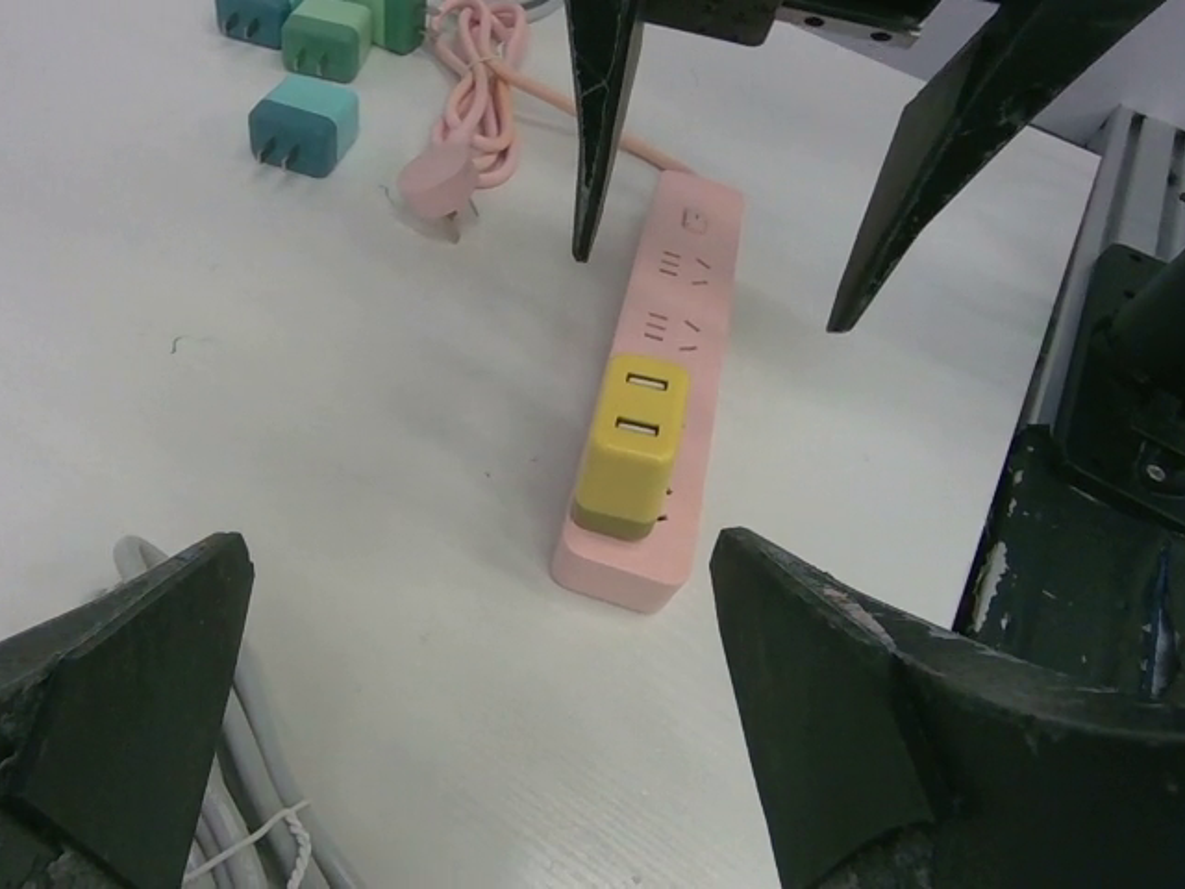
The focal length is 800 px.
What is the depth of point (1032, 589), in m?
0.30
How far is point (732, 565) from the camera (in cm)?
13.8
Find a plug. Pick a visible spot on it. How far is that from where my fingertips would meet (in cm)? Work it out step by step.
Where the fingertips would meet: at (482, 547), depth ≈ 14.9 cm
Plug: at (308, 112), depth ≈ 38.2 cm
Ahead = object depth - fingertip depth = 38.2 - 14.9 = 23.3 cm
Right of the fingertips ≈ -8.7 cm
Down from the fingertips ≈ -17.9 cm
Total distance = √(ahead² + right² + down²) = √(23.3² + (-8.7)² + (-17.9)²) = 30.6 cm
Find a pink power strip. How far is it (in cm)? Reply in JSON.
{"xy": [628, 573], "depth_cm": 25.7}
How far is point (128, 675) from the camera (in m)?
0.10
